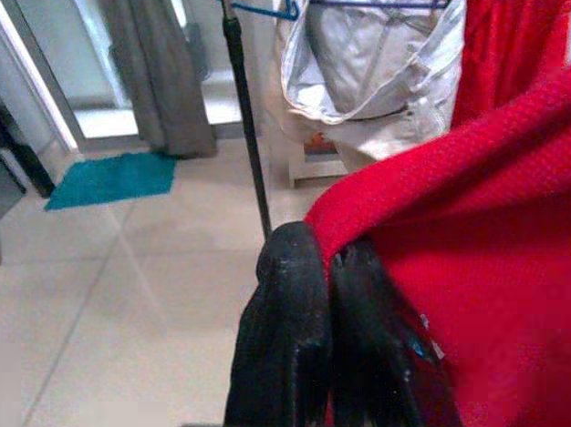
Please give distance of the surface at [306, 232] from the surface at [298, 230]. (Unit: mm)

2mm

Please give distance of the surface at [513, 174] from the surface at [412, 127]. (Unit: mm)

604mm

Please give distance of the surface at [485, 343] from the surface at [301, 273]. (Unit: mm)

64mm

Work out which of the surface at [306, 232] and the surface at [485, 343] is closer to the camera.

The surface at [306, 232]

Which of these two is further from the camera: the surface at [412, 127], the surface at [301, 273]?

The surface at [412, 127]

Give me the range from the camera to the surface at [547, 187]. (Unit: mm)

68mm

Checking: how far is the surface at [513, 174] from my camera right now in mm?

69mm

